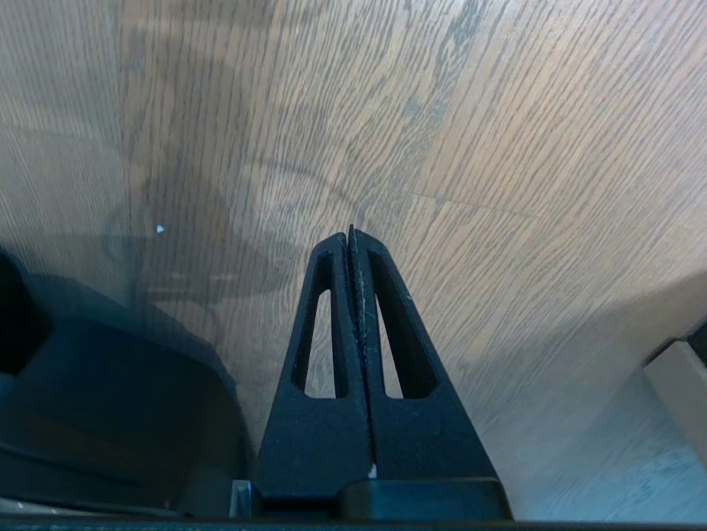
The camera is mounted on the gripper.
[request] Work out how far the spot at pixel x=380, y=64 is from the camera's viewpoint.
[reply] 36.3 centimeters
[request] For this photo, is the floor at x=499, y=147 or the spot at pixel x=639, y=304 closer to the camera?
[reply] the floor at x=499, y=147
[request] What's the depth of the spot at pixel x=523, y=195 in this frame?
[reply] 43.7 centimeters
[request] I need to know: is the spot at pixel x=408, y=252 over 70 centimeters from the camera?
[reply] nope
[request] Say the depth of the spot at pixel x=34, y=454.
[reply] 29.3 centimeters
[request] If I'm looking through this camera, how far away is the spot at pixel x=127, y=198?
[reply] 41.6 centimeters
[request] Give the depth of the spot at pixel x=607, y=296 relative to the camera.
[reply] 52.1 centimeters
